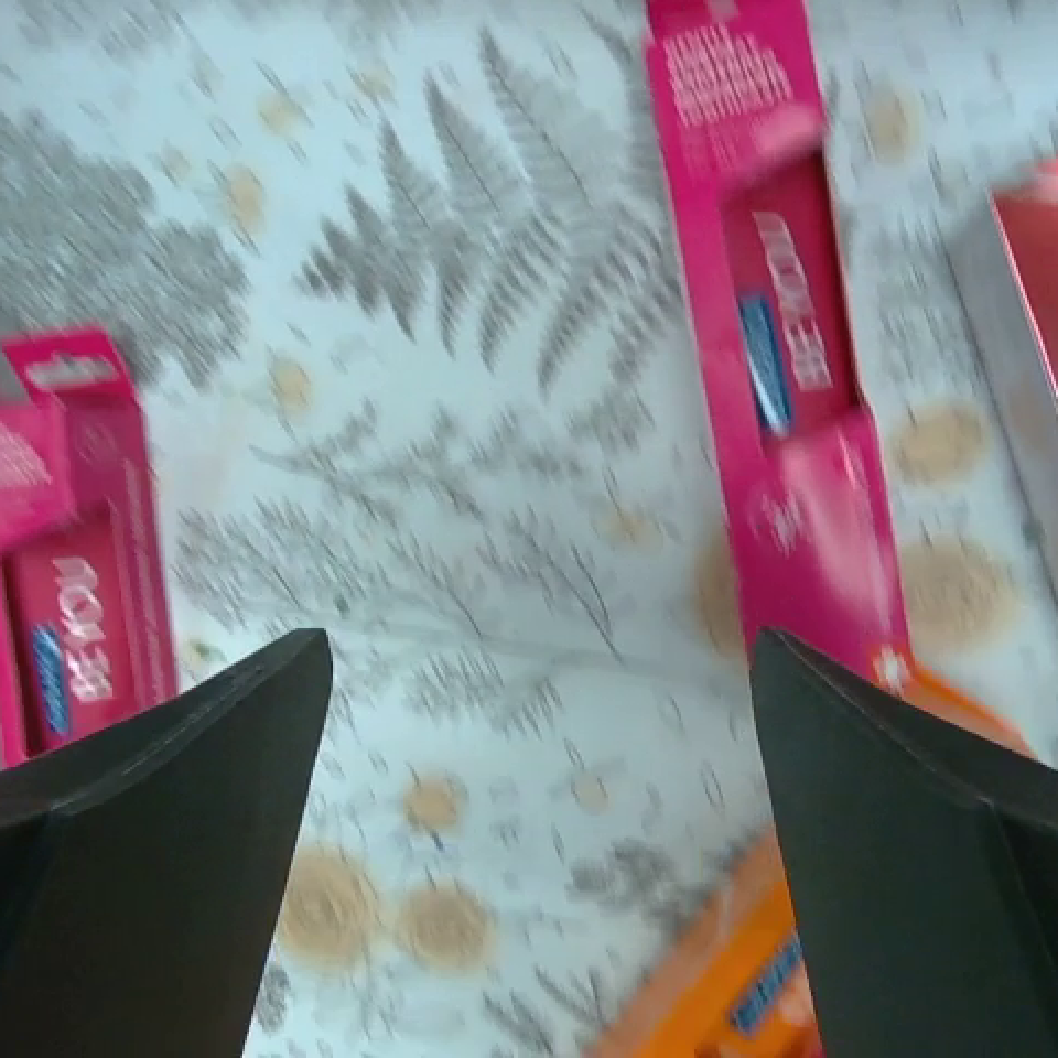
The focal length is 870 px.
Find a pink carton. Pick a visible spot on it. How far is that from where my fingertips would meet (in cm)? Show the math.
Where the fingertips would meet: at (537, 650), depth: about 14.9 cm
Pink carton: at (732, 76), depth: about 19.4 cm
Ahead = object depth - fingertip depth = 19.4 - 14.9 = 4.5 cm
Right of the fingertips: about 4.4 cm
Down from the fingertips: about -12.4 cm
Total distance = sqrt(ahead^2 + right^2 + down^2) = sqrt(4.5^2 + 4.4^2 + (-12.4)^2) = 13.9 cm
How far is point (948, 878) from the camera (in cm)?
7.8
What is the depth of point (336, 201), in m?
0.254
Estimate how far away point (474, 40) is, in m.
0.241
